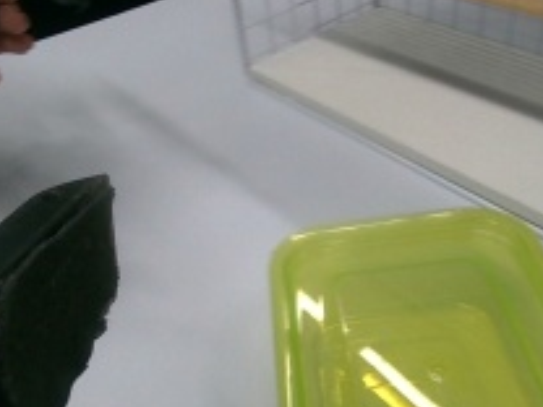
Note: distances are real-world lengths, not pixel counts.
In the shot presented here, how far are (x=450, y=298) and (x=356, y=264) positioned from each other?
1.74 inches

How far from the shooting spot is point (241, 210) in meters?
0.341

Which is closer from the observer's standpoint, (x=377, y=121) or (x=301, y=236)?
(x=301, y=236)

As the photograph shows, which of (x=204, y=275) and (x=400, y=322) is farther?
(x=204, y=275)

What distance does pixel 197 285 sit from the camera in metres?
0.299

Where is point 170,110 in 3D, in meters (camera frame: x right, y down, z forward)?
(-0.077, -0.072, 0.439)

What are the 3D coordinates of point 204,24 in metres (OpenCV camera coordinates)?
(-0.066, -0.179, 0.562)

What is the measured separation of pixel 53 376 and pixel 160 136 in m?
0.346

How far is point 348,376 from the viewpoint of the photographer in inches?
9.38

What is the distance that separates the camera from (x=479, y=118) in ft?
1.176

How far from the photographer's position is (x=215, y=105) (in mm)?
439

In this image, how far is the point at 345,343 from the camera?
0.815 feet

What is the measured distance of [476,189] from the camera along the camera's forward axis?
12.48 inches

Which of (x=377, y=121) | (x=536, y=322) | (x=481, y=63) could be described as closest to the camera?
(x=536, y=322)

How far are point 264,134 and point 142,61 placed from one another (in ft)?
0.581

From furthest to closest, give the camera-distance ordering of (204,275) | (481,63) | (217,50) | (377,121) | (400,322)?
(217,50), (481,63), (377,121), (204,275), (400,322)

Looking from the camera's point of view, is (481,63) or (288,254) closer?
(288,254)

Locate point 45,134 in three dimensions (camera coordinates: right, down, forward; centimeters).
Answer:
(-17.1, -5.3, 43.4)

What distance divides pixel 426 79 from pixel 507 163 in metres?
0.108

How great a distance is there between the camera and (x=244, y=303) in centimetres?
28.6

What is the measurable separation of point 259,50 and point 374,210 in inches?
8.92

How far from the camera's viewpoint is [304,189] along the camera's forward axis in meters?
0.350

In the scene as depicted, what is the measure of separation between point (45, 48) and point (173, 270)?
1.173 ft
